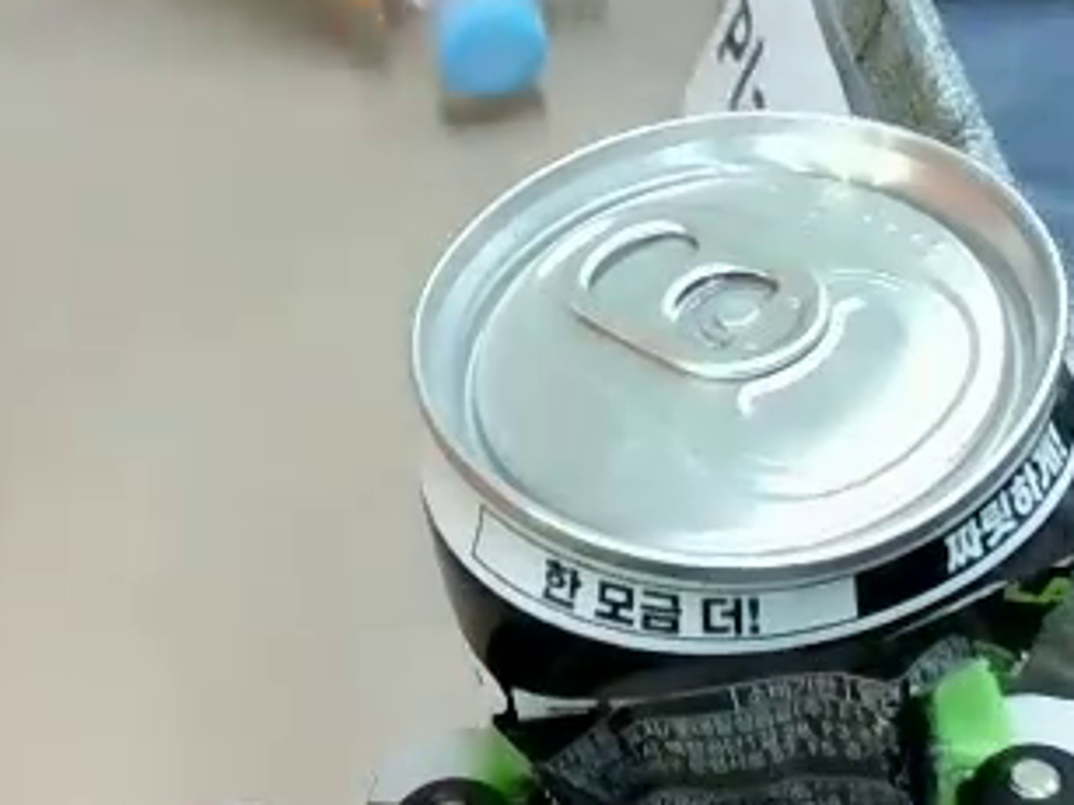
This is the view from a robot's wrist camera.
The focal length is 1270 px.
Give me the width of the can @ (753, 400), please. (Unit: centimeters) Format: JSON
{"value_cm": 5.4}
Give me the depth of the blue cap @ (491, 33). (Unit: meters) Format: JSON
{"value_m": 0.350}
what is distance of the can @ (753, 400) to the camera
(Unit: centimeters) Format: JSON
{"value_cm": 10.5}
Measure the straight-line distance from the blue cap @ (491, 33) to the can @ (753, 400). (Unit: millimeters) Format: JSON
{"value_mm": 261}
